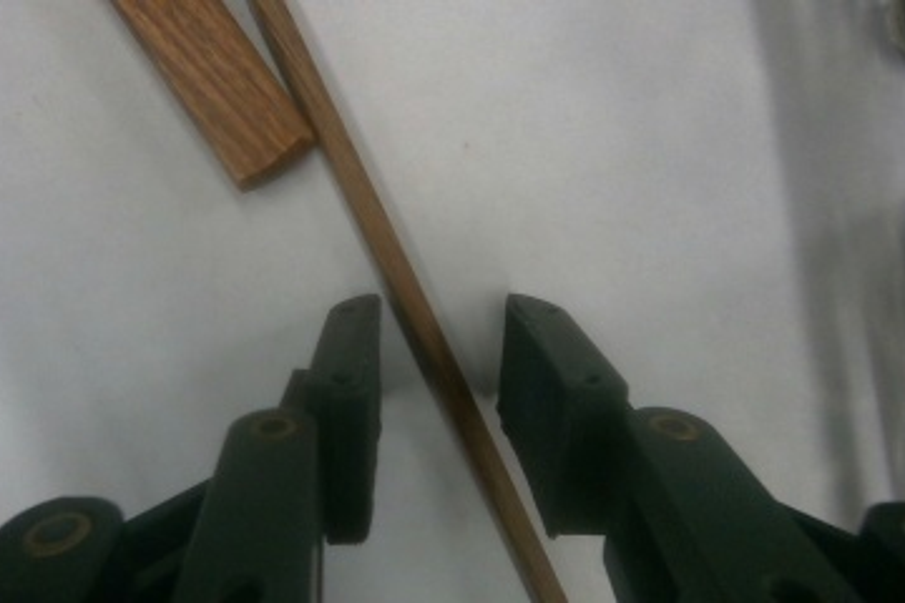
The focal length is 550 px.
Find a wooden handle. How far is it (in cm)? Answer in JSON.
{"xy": [252, 124], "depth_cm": 9.5}
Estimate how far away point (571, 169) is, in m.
0.107
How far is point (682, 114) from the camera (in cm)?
10.6
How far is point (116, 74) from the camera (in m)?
0.101
